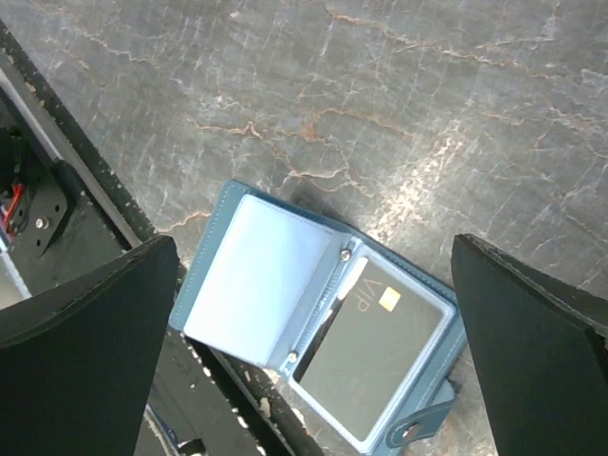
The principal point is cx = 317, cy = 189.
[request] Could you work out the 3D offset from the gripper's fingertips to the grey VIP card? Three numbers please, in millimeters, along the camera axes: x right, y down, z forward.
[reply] (31, 61, 108)
